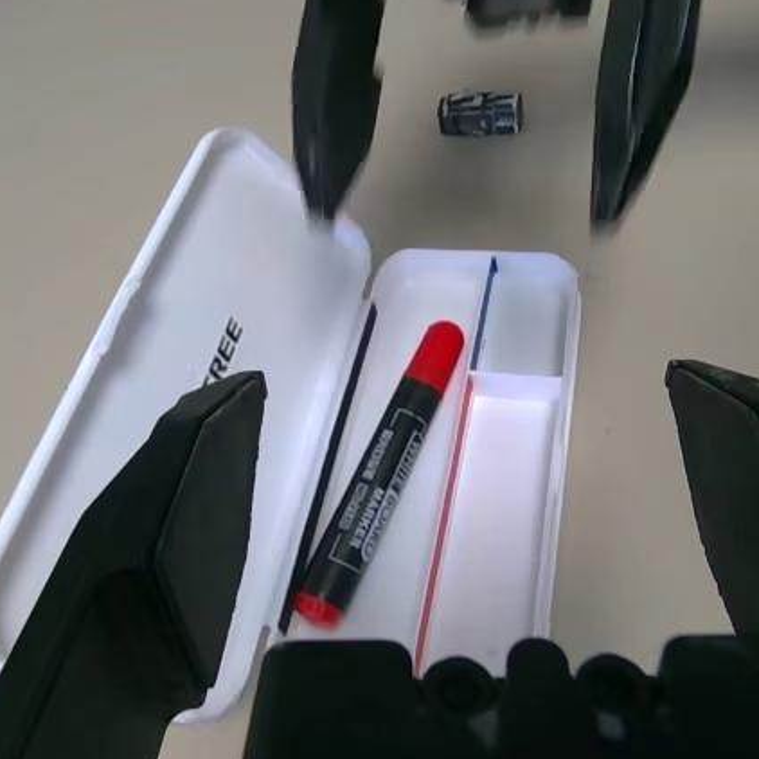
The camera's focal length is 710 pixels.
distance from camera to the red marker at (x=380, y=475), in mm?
252
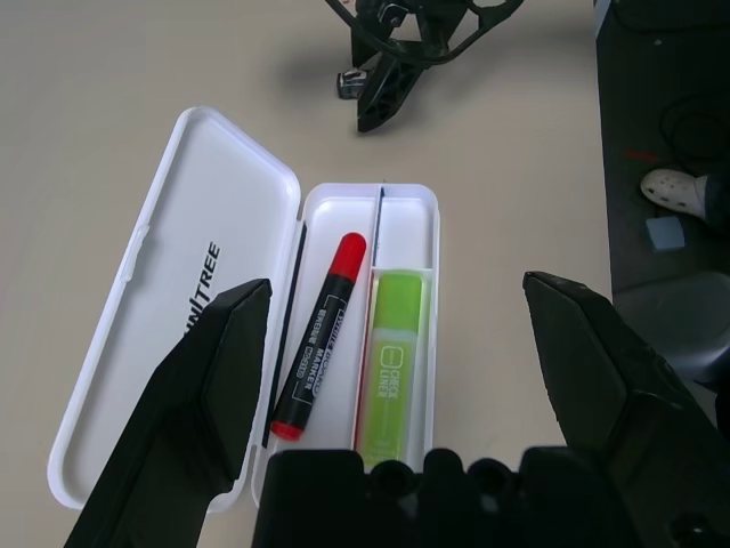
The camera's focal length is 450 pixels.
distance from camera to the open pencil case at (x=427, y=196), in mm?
291
